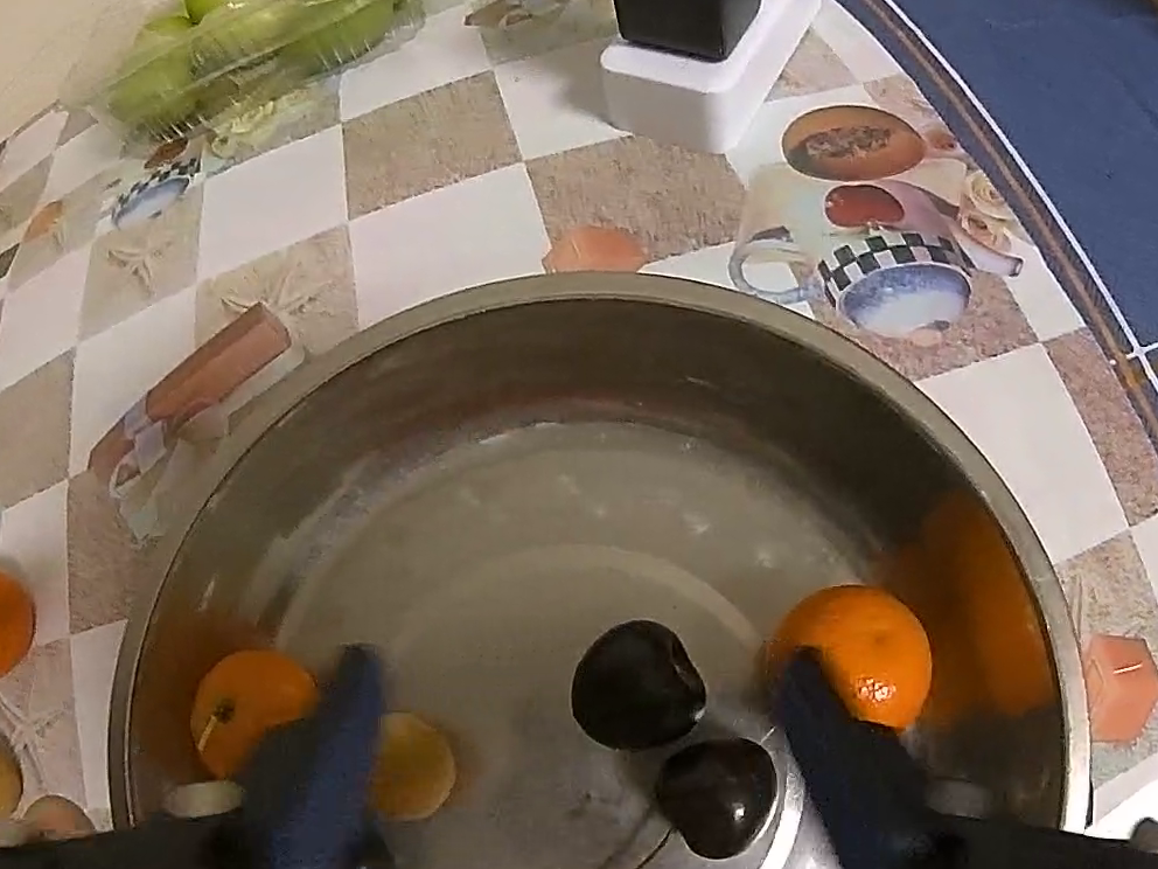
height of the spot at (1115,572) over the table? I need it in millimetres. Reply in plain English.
Relative to the table, the height of the spot at (1115,572) is 0mm.
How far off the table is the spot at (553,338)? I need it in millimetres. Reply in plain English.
Relative to the table, the height of the spot at (553,338) is 22mm.
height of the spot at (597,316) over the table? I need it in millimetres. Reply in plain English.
Measured up from the table, the spot at (597,316) is at 27mm.
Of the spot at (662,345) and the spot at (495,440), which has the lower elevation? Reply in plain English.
The one that's lower is the spot at (495,440).
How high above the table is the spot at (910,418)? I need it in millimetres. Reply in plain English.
Measured up from the table, the spot at (910,418) is at 31mm.
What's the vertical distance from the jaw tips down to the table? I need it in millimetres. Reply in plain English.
To bring its tips level with the table, the hand must descend 41mm.
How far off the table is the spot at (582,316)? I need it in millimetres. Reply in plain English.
Relative to the table, the height of the spot at (582,316) is 27mm.
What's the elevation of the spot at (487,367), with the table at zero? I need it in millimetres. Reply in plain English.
Measured up from the table, the spot at (487,367) is at 18mm.
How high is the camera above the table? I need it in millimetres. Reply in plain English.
The lens's height over the table is 173mm.
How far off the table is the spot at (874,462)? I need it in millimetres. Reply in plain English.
The spot at (874,462) is 18mm above the table.
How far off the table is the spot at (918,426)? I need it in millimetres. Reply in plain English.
Measured up from the table, the spot at (918,426) is at 31mm.
